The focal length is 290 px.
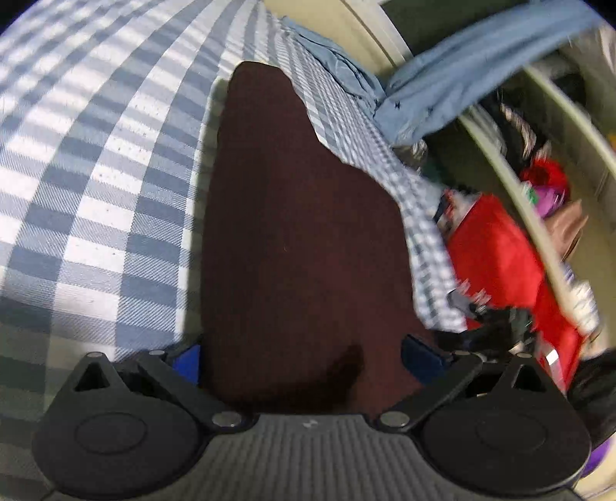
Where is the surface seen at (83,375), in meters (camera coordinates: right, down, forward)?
(-0.073, 0.035, 0.065)

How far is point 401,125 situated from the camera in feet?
3.196

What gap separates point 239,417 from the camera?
6.1 cm

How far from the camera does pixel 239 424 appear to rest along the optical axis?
58 mm

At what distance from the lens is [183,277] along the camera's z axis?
13.6 centimetres

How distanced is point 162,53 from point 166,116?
9.7 cm

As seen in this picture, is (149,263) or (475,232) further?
(475,232)

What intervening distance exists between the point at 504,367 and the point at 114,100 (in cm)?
25.2

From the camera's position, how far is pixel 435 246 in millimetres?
718

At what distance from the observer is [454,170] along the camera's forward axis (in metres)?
1.164

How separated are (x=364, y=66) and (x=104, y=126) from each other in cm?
126.0

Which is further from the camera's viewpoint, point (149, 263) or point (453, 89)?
point (453, 89)

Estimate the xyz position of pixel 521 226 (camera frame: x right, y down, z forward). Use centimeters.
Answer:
(80.1, -15.3, 84.9)

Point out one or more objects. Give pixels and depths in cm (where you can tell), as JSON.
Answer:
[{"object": "cluttered shelf", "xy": [539, 127]}, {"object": "blue-and-white checked bed", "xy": [96, 162], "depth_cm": 11.3}, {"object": "red bag", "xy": [501, 251], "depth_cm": 60.9}, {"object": "dark maroon garment", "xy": [300, 231]}]

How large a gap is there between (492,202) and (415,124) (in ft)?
1.683

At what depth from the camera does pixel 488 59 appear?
779 millimetres

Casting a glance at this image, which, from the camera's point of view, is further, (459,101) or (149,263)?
(459,101)

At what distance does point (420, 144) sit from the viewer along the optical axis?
1031mm
